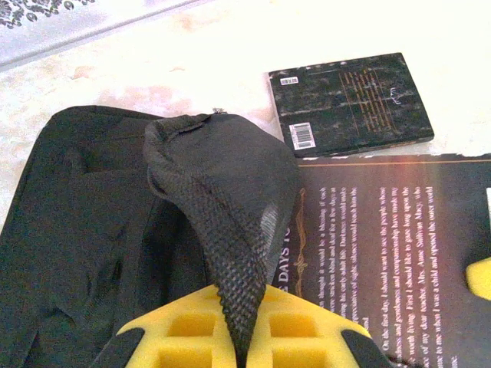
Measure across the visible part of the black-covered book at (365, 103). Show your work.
True size ≈ 20.7 cm
Edges: (278, 117), (419, 95)
Size in the image = √((419 - 278)² + (117 - 95)²) = 143 px
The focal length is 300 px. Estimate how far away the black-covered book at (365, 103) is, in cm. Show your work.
Distance = focal length × true size / size in the image = 300 × 20.7 / 143 = 43.4 cm
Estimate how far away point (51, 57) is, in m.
0.497
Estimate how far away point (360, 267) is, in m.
0.176
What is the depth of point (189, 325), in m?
0.073
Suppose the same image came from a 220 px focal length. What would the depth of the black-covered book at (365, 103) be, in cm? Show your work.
Distance = focal length × true size / size in the image = 220 × 20.7 / 143 = 31.8 cm
